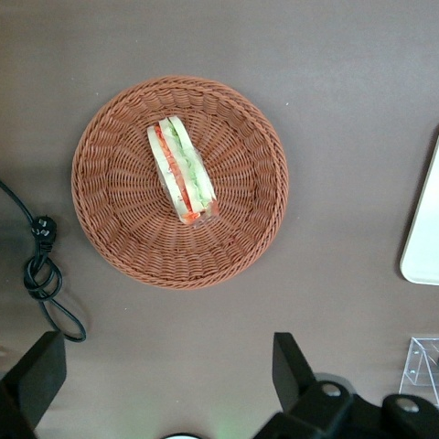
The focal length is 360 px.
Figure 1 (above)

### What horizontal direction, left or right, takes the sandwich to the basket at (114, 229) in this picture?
left

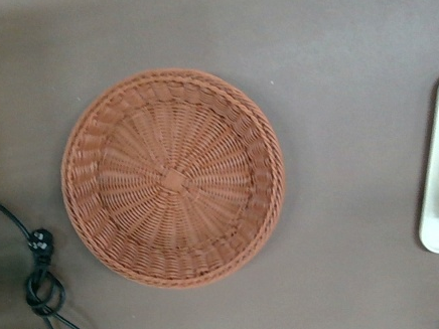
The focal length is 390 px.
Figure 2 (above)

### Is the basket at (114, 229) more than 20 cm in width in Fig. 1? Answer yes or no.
yes

